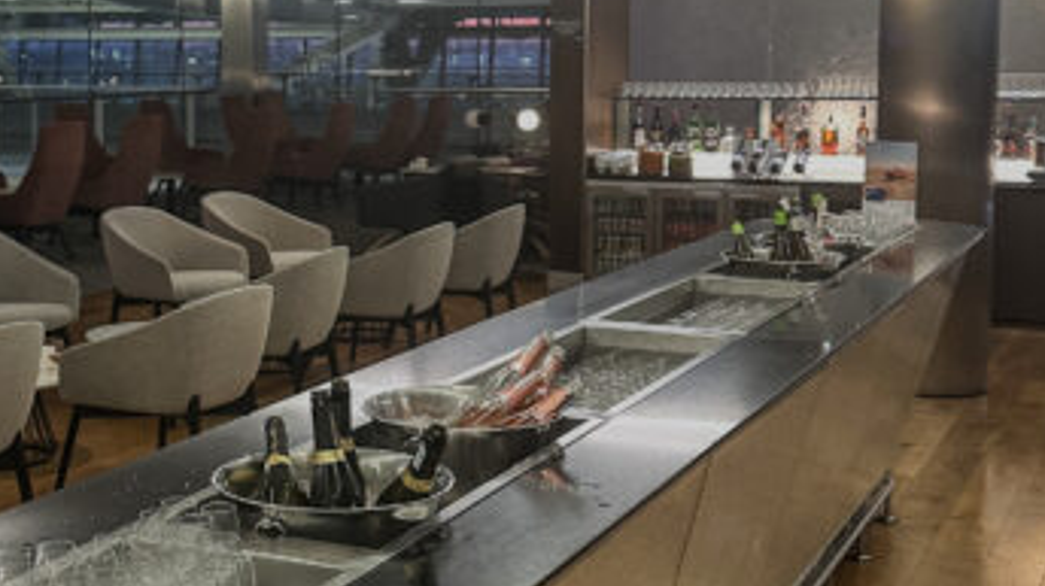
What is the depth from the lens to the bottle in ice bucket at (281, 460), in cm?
295.5
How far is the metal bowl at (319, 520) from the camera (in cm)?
279.1
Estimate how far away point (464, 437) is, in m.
3.304
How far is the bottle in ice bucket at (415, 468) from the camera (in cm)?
292.0
